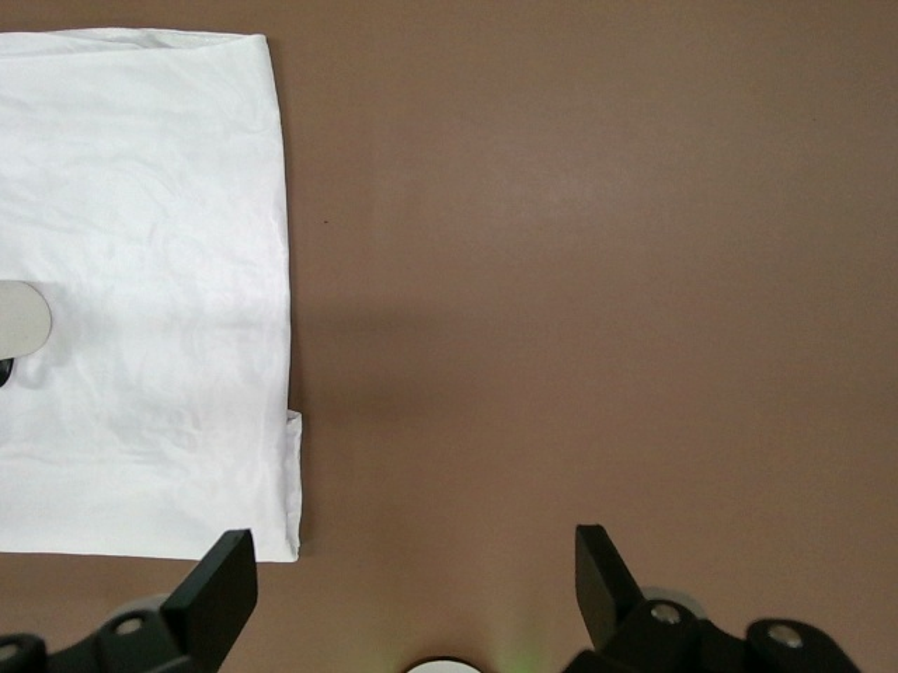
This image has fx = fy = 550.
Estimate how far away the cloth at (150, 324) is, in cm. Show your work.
Physical span ≈ 60.1 cm
Endpoints: (150, 30), (150, 557)
Span in pixels = 557 - 30 = 527 px
Distance from the camera = focal length · physical span / span in pixels = 550 · 60.1 / 527 = 62.7 cm
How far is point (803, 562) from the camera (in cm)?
65.5
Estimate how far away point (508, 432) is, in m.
0.640
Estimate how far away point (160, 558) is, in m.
0.674
